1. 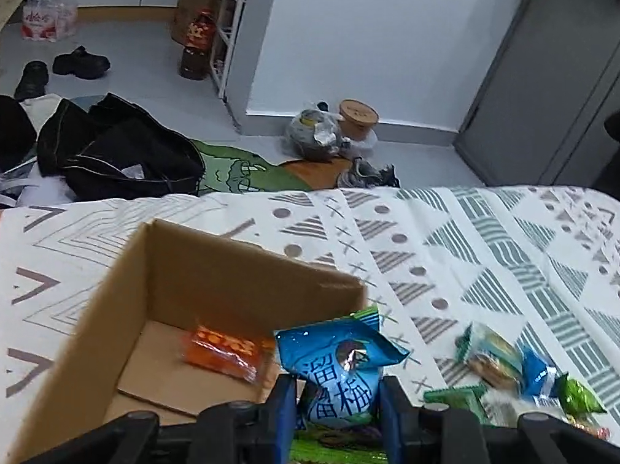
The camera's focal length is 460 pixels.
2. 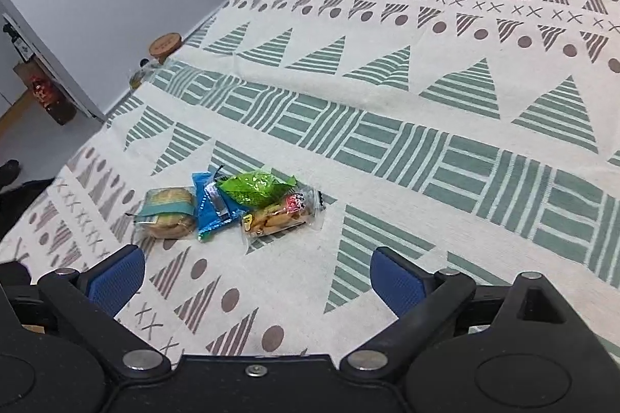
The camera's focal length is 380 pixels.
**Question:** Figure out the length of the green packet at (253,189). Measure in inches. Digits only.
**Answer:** 2.2

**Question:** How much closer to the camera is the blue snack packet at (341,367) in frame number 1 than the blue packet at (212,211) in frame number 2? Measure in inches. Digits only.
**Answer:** 6.5

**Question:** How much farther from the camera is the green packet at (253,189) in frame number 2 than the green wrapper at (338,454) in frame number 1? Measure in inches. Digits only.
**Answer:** 5.9

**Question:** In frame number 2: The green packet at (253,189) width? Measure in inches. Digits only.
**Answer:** 1.1

